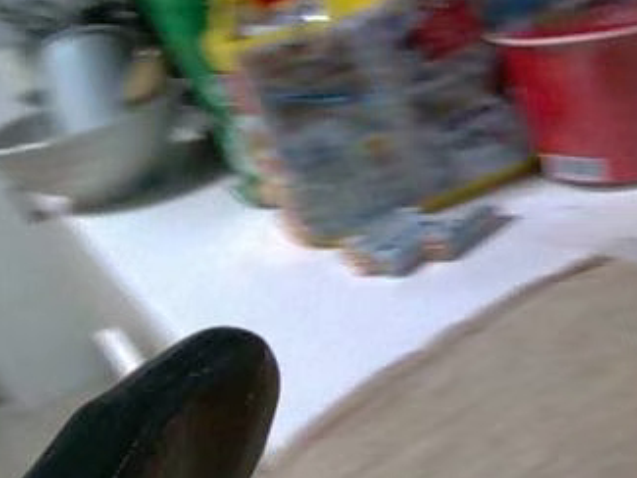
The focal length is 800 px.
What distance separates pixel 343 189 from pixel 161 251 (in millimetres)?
137

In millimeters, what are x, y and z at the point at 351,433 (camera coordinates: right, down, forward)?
(12, 69, 278)

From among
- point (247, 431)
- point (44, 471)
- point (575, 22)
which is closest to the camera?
point (44, 471)

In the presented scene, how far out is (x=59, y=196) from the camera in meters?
0.625

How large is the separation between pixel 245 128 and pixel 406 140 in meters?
0.085

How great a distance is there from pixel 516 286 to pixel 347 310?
0.078 metres

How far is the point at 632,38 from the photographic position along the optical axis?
35.3 centimetres

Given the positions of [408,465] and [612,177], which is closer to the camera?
[408,465]

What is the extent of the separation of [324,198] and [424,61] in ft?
0.287

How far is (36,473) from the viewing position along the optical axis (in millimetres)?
71

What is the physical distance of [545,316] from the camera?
0.305 m

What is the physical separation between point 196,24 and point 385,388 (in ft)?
0.881

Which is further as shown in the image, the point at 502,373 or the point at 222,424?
the point at 502,373

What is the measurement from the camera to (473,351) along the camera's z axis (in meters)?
0.298

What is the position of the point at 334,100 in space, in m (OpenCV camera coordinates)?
(0.009, -0.069, 0.411)

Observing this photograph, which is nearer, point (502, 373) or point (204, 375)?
point (204, 375)

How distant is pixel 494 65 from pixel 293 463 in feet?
0.795

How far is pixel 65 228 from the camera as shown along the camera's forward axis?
0.649 m

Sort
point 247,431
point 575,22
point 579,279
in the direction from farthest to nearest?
point 575,22
point 579,279
point 247,431

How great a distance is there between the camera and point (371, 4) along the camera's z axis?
0.403m

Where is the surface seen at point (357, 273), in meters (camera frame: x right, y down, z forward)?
(0.020, 0.018, 0.399)

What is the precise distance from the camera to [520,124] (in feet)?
1.421

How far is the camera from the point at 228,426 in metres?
0.090
